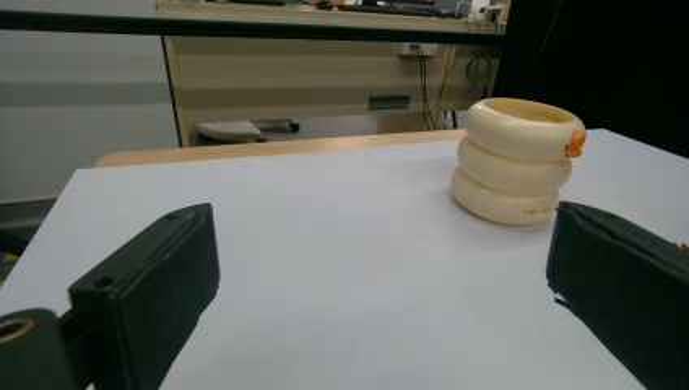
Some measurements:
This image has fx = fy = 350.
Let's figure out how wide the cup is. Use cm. 10 centimetres
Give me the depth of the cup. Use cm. 30 centimetres
